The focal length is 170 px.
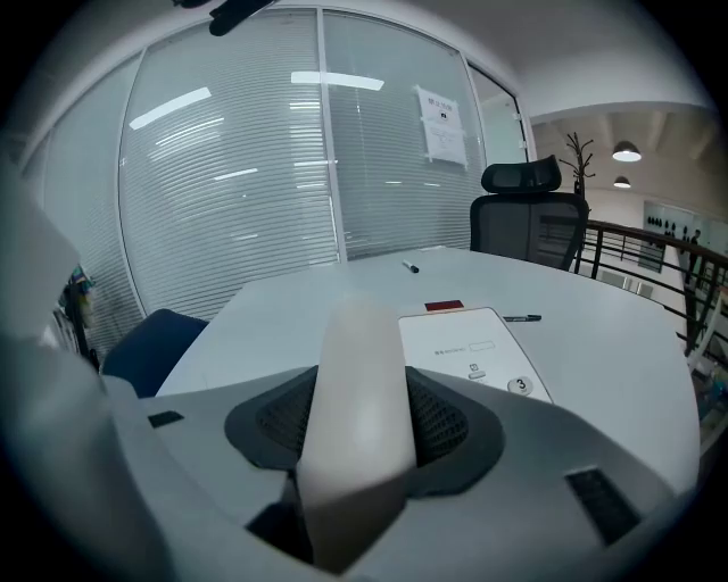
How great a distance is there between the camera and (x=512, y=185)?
51.2 centimetres

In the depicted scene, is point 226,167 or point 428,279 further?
point 226,167

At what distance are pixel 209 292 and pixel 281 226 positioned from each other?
16.81 inches

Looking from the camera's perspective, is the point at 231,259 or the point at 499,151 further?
the point at 499,151

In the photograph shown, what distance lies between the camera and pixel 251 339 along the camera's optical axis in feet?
0.841

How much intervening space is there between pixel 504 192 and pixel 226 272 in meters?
1.201

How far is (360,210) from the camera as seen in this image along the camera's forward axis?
28.67 inches

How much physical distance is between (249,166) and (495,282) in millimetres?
913

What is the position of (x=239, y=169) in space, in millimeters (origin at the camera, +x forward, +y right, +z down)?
(513, -496, -466)

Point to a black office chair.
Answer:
[530,222]

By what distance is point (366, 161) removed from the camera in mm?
672

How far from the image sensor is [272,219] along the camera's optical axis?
61.7cm

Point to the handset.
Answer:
(358, 398)

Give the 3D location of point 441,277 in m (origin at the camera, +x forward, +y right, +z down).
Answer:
(0.428, 0.200, -0.026)

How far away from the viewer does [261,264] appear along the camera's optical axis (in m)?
0.647

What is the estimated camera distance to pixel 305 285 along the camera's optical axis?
1.614 ft

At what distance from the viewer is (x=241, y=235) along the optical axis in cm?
59.1

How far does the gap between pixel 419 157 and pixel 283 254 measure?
0.814m

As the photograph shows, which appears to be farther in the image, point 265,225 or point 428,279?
point 265,225
